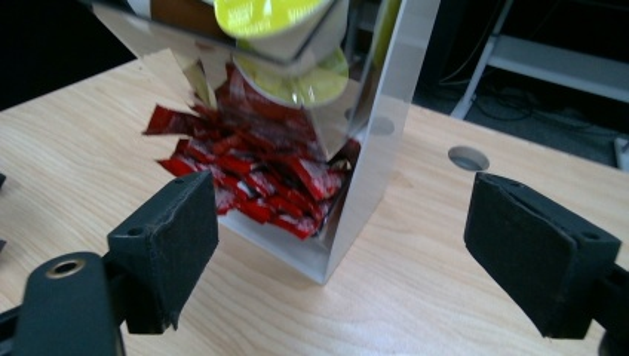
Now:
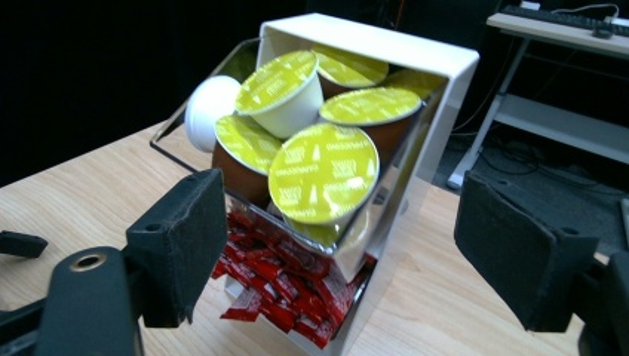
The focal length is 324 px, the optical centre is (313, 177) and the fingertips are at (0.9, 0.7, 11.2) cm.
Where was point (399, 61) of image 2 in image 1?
out of view
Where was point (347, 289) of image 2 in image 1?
[328, 176]
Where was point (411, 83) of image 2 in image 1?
out of view
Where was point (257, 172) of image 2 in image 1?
[201, 2]
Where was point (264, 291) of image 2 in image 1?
[238, 189]
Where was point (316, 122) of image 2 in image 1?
out of view
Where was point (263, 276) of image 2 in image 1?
[235, 173]
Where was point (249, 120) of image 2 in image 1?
out of view
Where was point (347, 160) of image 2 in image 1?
out of view
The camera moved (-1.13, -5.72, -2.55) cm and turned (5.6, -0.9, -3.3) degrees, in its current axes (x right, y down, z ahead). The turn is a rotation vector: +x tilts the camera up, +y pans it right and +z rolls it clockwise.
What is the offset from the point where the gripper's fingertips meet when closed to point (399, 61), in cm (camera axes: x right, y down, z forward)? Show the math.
In image 1: out of view, so can't triangulate
Depth by eye ≈ 18.4 cm
Right of the camera = (x - centre x) × depth / focal length = (399 - 313) × 18.4 / 324 = 4.9 cm
Down from the camera = (y - centre y) × depth / focal length = (61 - 177) × 18.4 / 324 = -6.6 cm
From the fingertips = (right, down, depth) - fingertips = (4.9, -6.6, 18.4) - (0.9, 0.7, 11.2) = (4.0, -7.3, 7.2) cm
If I closed now, would that point be between the fingertips? no
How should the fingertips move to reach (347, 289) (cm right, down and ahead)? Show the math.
In image 1: (328, 176)
Lens distortion: small
Without the rotation = (328, 176) rotated by (-5.6, 0.9, 3.3) degrees = (332, 209)
Parallax in y = 209 - 289 = -80 px
Pixels from centre = 209 - 177 = 32 px
Depth = (focal length × move down - pixels from centre × move ahead) / parallax = (324 × (-5.72) - 32 × (-2.55)) / (-80) = (-1853.28 - (-81.6)) / (-80) = -1771.68 / (-80) = 22.1 cm
Right of the camera = (x - centre x) × depth / focal length = (347 - 313) × 22.1 / 324 = 2.3 cm
Down from the camera = (y - centre y) × depth / focal length = (289 - 177) × 22.1 / 324 = 7.6 cm
From the fingertips = (right, down, depth) - fingertips = (2.3, 7.6, 22.1) - (0.9, 0.7, 11.2) = (1.4, 6.9, 10.9) cm
If I closed now, would that point be between the fingertips? no
